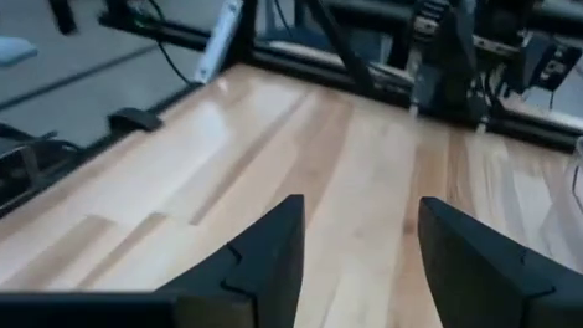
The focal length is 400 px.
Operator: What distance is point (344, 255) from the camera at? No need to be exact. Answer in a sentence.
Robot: In camera coordinates, point (344, 255) has a depth of 36 cm.
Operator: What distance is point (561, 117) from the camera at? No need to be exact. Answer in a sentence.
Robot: In camera coordinates, point (561, 117) has a depth of 67 cm.
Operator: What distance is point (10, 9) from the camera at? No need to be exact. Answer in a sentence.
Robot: In camera coordinates, point (10, 9) has a depth of 296 cm.
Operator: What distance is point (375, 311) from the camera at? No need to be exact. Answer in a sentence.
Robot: In camera coordinates, point (375, 311) has a depth of 32 cm.
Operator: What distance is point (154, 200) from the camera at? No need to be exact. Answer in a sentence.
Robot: In camera coordinates, point (154, 200) has a depth of 39 cm.
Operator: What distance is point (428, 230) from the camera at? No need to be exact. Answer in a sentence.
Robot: In camera coordinates, point (428, 230) has a depth of 10 cm.
